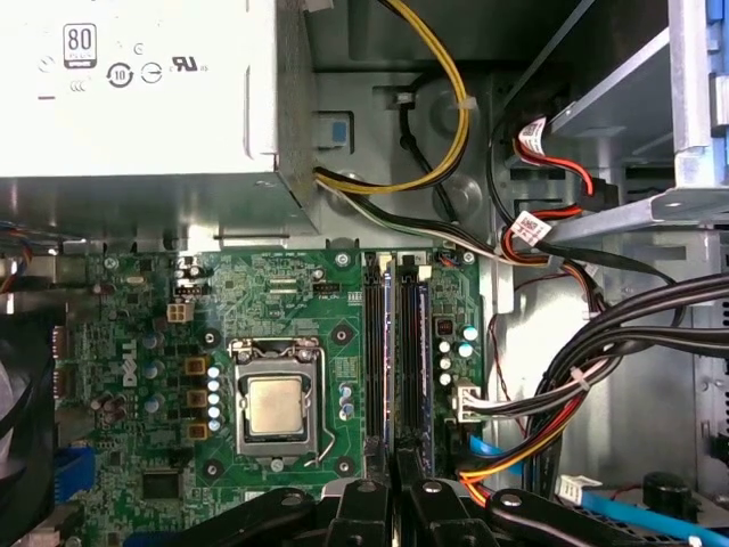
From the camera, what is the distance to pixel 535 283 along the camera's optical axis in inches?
10.90

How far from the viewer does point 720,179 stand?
0.387 ft

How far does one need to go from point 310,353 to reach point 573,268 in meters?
0.149

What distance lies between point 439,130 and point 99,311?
226 millimetres

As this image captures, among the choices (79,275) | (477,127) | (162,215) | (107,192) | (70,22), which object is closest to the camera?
(70,22)

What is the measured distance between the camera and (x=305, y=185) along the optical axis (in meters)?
0.191

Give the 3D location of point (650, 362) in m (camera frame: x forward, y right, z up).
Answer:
(0.282, 0.182, -0.053)

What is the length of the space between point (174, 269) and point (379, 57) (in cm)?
16.9

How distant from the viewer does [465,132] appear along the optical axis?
0.672 feet

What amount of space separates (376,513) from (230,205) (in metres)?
0.116

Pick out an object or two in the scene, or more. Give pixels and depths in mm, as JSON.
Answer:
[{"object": "green board", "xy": [286, 309], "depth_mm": 259}]

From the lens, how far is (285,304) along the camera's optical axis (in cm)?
26.0

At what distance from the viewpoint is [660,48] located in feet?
0.431

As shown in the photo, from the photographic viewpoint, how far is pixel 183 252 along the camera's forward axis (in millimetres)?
259

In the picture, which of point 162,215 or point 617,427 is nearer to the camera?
point 162,215

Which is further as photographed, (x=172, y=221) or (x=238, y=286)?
(x=238, y=286)

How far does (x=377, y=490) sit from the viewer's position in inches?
4.21

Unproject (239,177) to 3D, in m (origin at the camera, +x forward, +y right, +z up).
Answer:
(0.123, -0.034, 0.028)
